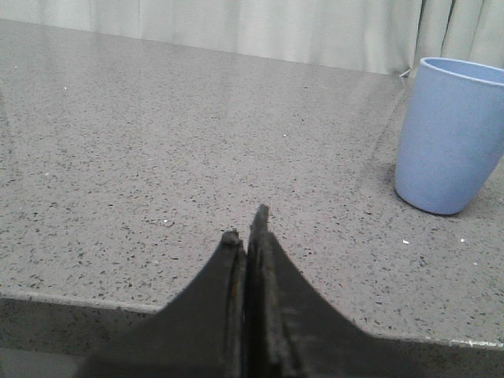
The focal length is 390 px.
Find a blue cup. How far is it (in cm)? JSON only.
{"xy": [450, 151], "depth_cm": 26.9}
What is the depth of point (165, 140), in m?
0.354
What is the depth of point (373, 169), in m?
0.359
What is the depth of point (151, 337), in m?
0.063
